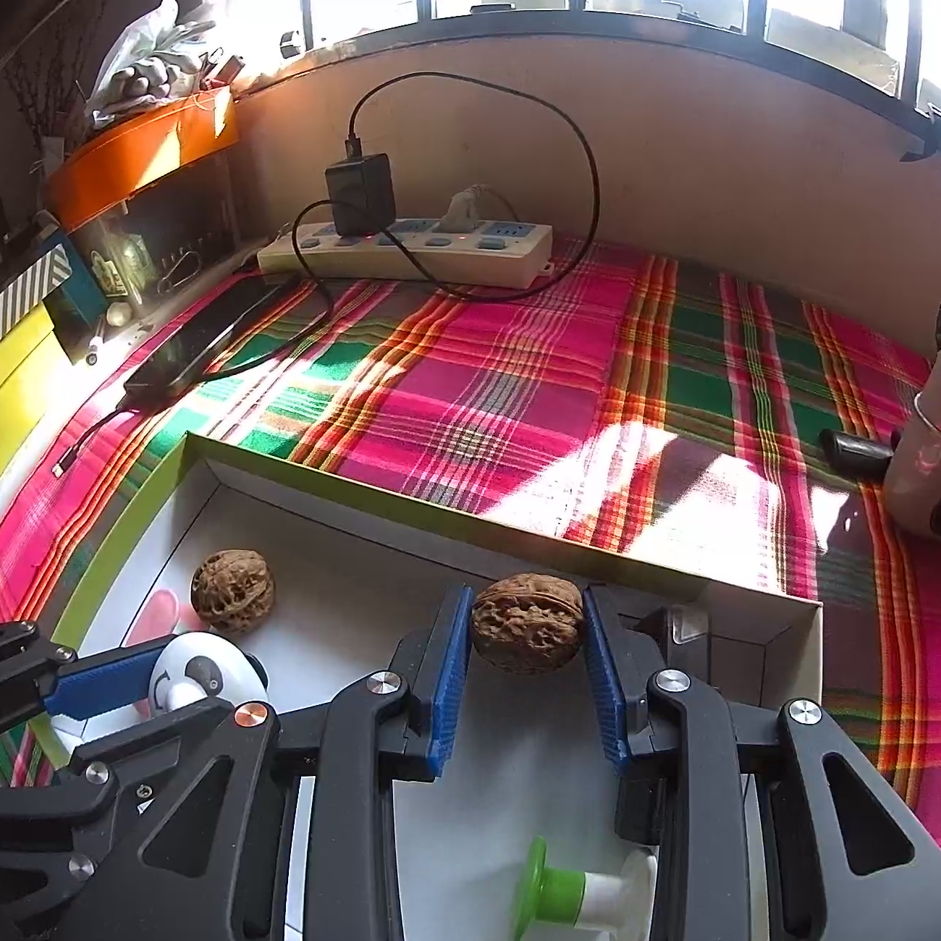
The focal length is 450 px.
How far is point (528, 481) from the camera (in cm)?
17.8
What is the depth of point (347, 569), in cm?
15.1
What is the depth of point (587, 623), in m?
0.107
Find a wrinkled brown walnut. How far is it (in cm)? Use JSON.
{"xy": [529, 632], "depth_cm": 10.3}
